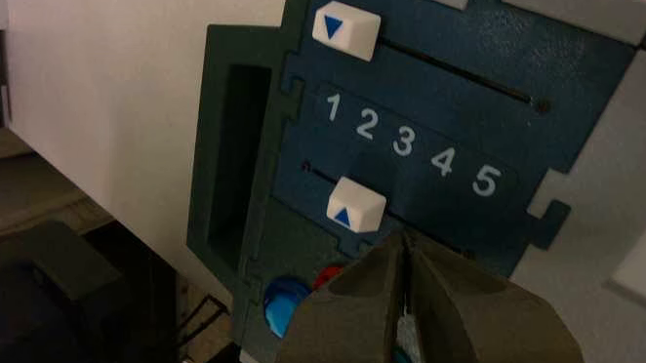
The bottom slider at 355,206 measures 2.0cm across.
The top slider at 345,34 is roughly 1.9cm across.
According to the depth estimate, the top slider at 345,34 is 12.3cm from the camera.
